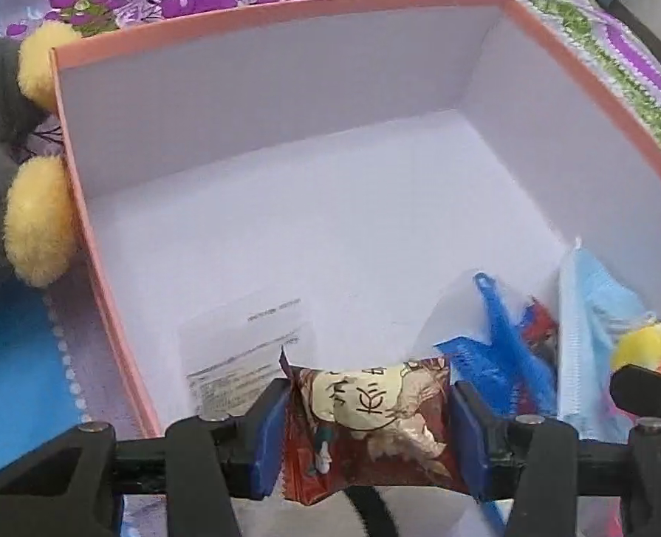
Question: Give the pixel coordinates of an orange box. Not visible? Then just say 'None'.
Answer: 605,103

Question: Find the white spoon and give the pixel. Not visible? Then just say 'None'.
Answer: None

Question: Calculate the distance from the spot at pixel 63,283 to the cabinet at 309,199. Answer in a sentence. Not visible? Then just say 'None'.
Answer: None

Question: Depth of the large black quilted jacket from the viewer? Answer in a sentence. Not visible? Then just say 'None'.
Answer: None

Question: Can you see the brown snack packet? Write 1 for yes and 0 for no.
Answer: 1

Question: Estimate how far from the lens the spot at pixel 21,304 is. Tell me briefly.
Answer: 28.0 cm from the camera.

